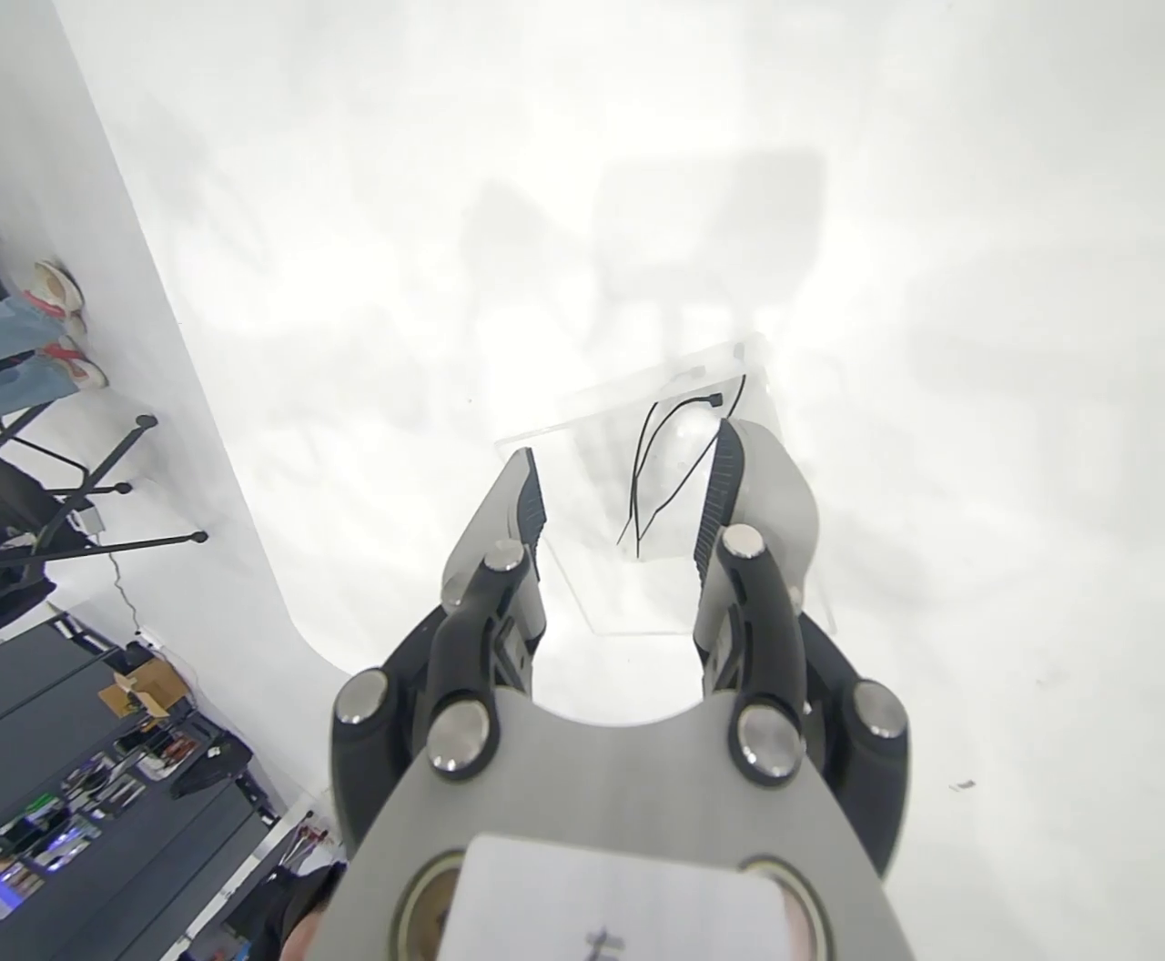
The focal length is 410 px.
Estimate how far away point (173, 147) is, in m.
0.19
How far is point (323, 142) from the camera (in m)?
0.16
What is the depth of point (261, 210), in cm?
18.8
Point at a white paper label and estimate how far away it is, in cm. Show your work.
Location: (528, 899)
Edge pixels: (454, 897), (782, 897)
Size in the image = 782 - 454 = 328 px
Actual size ≈ 3.8 cm
Distance = focal length · actual size / size in the image = 410 · 3.8 / 328 = 4.8 cm
